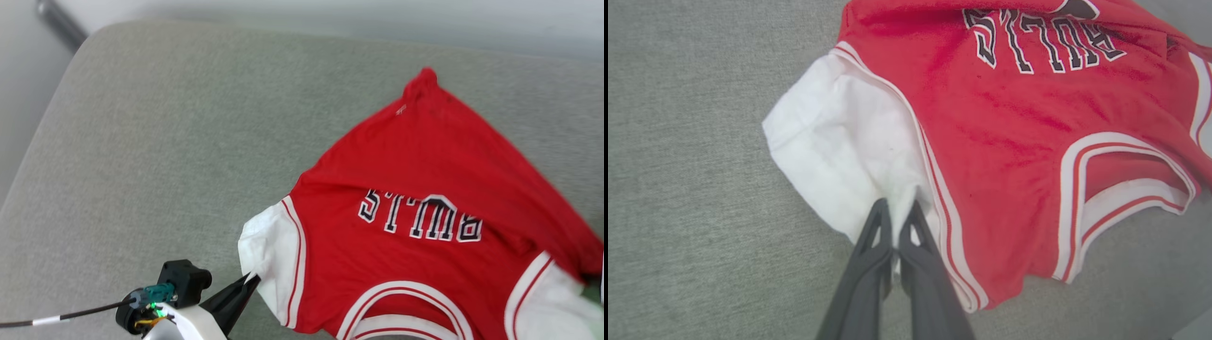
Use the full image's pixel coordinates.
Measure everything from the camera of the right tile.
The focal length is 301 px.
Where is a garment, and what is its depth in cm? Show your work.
Pixel: (1010, 113)
Endpoints: (844, 10), (1130, 215)
Size in the image = √((1130 − 844)² + (215 − 10)²) = 352 px
Physical size ≈ 24.1 cm
Depth = focal length × physical size ÷ size in the image = 301 × 24.1 ÷ 352 = 20.6 cm
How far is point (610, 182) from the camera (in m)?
0.134
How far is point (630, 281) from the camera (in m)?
0.125
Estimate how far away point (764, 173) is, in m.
0.153
